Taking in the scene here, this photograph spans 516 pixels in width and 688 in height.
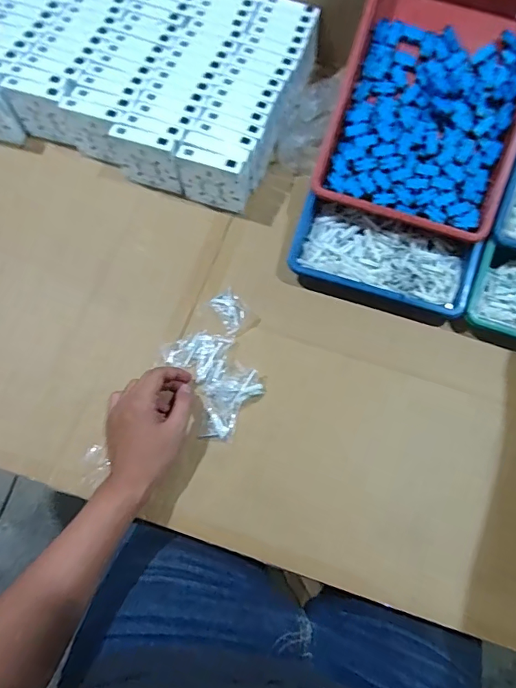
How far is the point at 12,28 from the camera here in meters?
0.699

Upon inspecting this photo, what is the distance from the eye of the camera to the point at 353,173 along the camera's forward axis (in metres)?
0.617

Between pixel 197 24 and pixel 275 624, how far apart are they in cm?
78.6

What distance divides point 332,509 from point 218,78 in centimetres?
59.8

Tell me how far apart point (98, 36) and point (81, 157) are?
6.54 inches

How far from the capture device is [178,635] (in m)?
0.442

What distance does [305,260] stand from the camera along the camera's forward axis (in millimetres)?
625

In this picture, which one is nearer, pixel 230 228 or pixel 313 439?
pixel 313 439

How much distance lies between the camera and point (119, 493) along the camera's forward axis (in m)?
0.481

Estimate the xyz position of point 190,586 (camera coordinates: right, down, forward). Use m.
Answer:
(-0.069, 0.253, 0.477)

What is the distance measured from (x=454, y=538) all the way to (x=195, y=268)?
0.474m

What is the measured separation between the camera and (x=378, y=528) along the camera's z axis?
1.796 ft

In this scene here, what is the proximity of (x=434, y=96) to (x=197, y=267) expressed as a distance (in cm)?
37.9

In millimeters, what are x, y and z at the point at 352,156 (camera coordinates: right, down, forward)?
(127, -247, 616)

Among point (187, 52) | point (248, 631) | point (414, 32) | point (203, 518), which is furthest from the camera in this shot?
point (187, 52)

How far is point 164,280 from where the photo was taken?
0.659 meters

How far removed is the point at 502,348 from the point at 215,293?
38.4 centimetres

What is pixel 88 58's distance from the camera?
67.8 cm

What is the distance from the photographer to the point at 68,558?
0.437 m

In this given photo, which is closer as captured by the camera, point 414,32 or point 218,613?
point 218,613

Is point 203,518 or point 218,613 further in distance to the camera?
point 203,518

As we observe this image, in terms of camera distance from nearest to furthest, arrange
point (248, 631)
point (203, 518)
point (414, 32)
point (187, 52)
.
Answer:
1. point (248, 631)
2. point (203, 518)
3. point (414, 32)
4. point (187, 52)

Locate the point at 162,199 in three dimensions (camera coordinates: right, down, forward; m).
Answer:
(-0.138, -0.211, 0.699)
